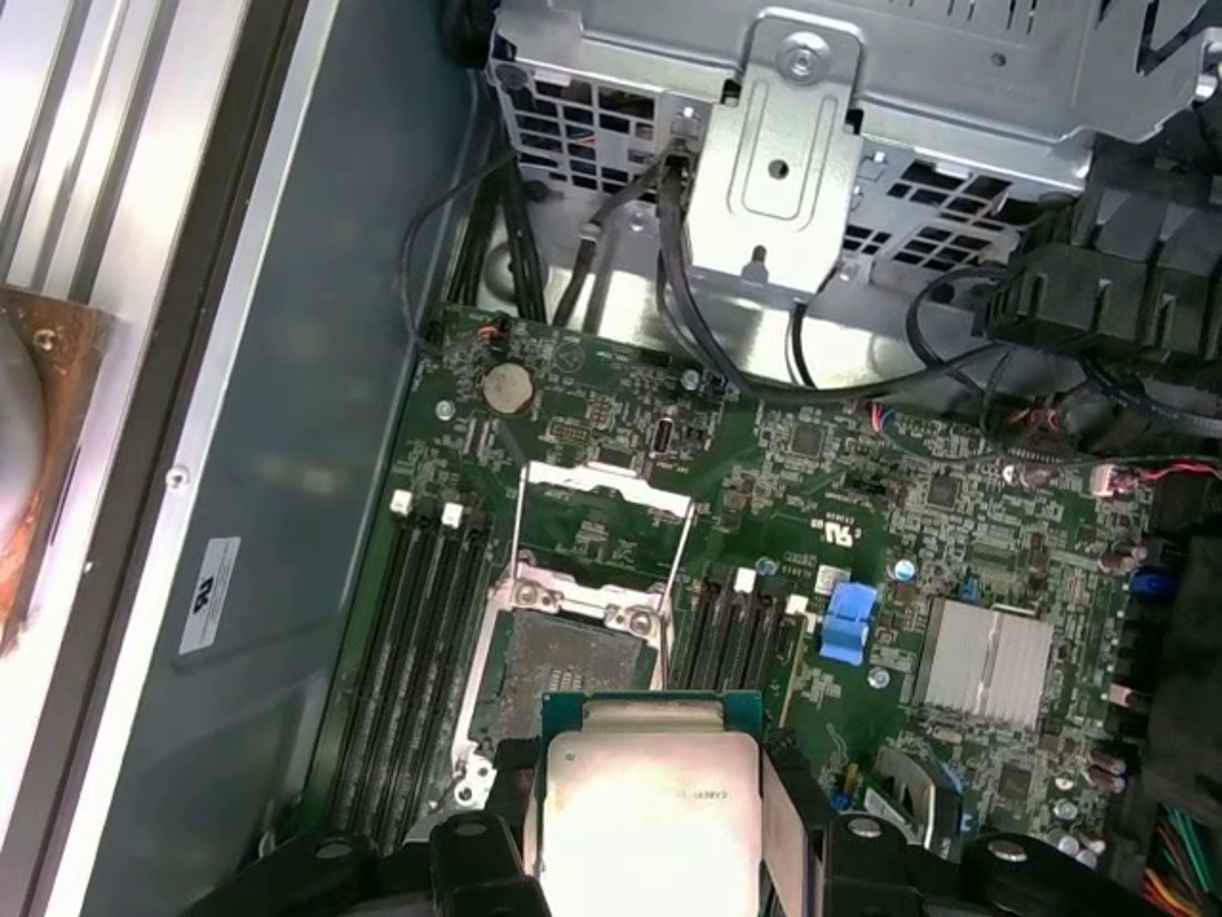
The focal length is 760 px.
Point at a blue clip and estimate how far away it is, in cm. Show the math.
Location: (846, 625)
Opposite edges: (840, 660), (855, 583)
Apparent size = √((855 - 840)² + (660 - 583)²) = 78 px
Physical size ≈ 3.0 cm
Distance from the camera = focal length · physical size / apparent size = 760 · 3.0 / 78 = 29.2 cm
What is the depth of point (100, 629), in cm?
15.5
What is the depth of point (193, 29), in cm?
34.4
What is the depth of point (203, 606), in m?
0.192
